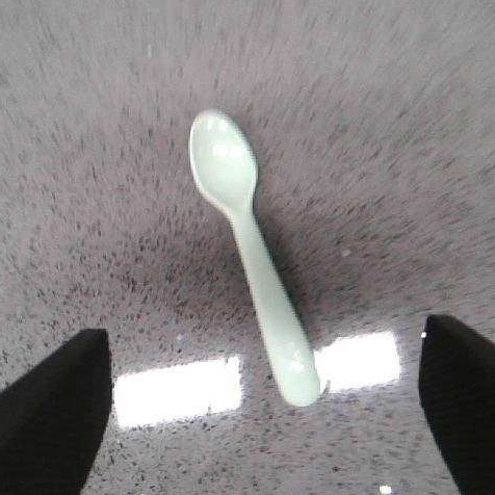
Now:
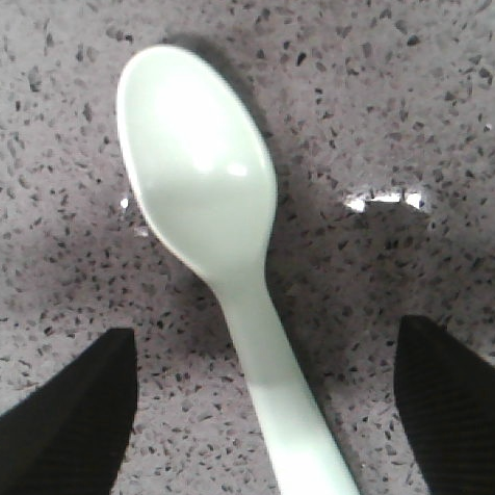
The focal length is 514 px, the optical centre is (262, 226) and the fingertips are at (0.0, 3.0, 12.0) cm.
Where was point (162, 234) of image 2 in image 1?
[204, 189]
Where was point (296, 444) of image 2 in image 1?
[271, 303]
